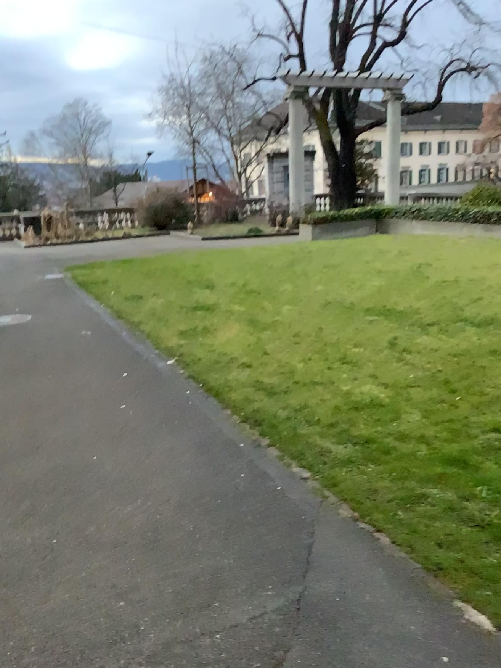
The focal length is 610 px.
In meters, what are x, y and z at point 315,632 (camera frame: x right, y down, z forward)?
(0.22, 1.01, 2.06)

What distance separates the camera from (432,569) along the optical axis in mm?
2378

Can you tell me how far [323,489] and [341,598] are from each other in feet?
2.82

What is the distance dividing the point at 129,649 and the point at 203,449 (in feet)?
5.50

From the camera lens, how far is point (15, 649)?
6.75ft

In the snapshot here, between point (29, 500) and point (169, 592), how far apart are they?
3.68ft

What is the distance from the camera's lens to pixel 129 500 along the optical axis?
3.04m

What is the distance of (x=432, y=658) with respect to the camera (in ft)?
6.38

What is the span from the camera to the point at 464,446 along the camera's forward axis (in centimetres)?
340

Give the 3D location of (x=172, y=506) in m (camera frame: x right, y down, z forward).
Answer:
(-0.38, 0.85, 2.97)

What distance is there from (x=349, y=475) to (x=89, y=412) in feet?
6.72

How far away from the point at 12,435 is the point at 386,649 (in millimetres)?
2885

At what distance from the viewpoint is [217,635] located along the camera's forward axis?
6.81ft

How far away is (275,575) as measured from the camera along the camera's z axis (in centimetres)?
240

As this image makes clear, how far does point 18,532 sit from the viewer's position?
2795 mm

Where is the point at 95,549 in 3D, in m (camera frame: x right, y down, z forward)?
(-0.67, 0.93, 2.63)

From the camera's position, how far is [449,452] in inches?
132

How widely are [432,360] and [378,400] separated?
3.08 feet
